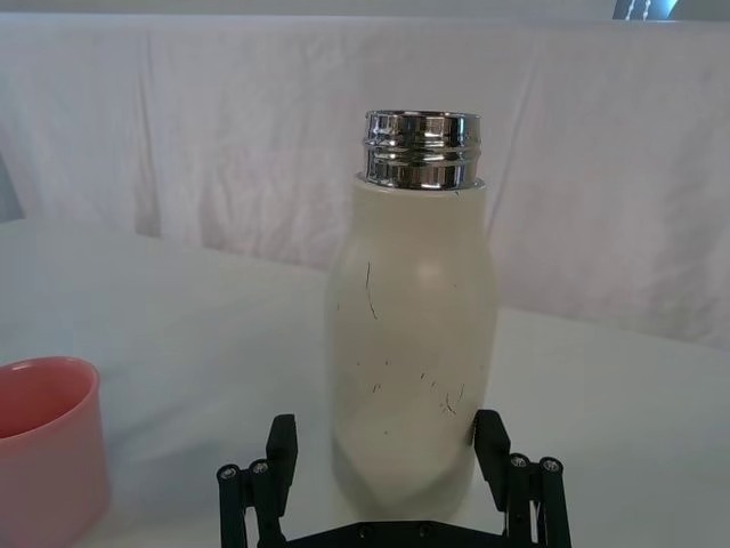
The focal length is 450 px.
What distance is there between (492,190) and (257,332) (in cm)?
31.8

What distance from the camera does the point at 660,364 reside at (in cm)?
43.4

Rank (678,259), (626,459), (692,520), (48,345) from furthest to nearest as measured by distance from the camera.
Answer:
1. (678,259)
2. (48,345)
3. (626,459)
4. (692,520)

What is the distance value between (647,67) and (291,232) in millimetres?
471

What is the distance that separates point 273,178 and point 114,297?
26.2cm

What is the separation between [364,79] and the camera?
1.796 feet

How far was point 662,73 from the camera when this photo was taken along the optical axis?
44.7cm

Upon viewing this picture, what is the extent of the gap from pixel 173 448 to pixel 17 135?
2.501ft

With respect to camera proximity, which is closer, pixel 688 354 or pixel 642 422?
pixel 642 422

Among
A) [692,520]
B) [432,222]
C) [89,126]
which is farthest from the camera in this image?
[89,126]

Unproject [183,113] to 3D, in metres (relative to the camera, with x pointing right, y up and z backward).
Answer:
(-0.272, 0.245, -0.653)

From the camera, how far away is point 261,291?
542 millimetres

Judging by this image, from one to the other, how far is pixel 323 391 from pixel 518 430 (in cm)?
15.5

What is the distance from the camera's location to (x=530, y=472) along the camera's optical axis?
0.150m

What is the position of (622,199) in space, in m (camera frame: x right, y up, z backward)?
(0.282, 0.091, -0.497)

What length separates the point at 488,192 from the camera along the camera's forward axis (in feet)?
1.776

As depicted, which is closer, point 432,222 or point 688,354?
point 432,222

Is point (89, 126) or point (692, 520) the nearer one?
point (692, 520)

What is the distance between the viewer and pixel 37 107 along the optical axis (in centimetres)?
73.6

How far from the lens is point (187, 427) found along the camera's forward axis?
323 millimetres

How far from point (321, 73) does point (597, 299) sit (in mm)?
442

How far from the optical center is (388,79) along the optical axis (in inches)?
21.14

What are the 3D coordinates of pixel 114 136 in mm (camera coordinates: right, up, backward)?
(-404, 230, -708)
